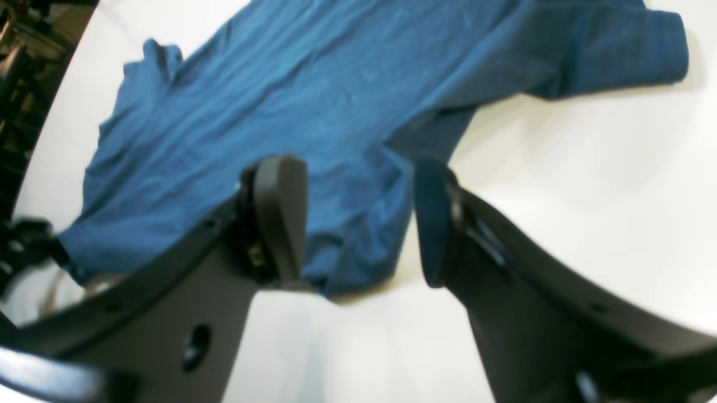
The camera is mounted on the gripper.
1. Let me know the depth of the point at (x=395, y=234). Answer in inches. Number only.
9.0
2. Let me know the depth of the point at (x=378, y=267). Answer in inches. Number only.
9.0
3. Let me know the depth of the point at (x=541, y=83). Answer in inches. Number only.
8.9
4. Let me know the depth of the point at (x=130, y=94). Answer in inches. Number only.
19.5
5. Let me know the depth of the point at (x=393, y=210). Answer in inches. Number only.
9.2
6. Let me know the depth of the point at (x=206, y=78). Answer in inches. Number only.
16.6
